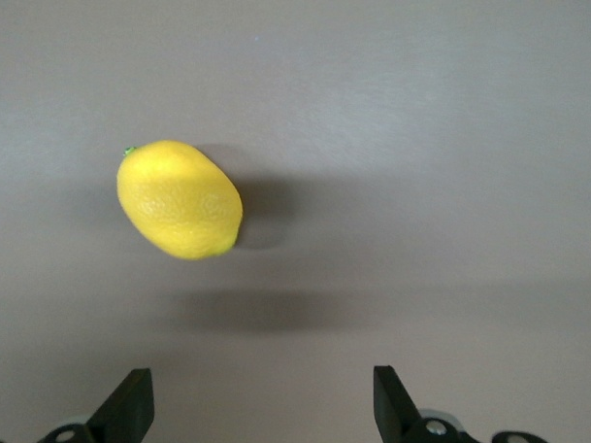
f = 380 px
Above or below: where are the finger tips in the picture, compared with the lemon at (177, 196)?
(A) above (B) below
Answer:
B
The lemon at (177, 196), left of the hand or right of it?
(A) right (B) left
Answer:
B
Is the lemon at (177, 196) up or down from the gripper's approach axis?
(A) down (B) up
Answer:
B
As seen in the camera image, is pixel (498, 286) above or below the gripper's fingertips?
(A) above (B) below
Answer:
A
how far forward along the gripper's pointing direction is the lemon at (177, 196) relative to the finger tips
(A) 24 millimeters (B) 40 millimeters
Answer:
B
